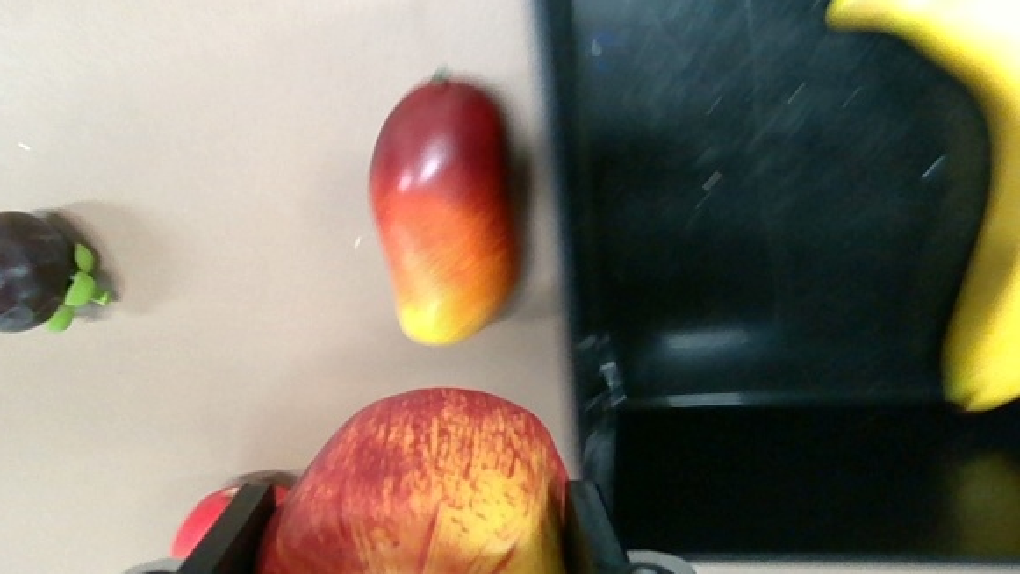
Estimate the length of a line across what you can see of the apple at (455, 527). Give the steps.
Physical span ≈ 5.9 cm
Opposite edges: (267, 527), (562, 527)
Apparent span = 562 - 267 = 295 px
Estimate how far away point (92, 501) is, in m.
0.438
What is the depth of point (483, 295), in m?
0.293
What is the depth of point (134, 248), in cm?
37.1
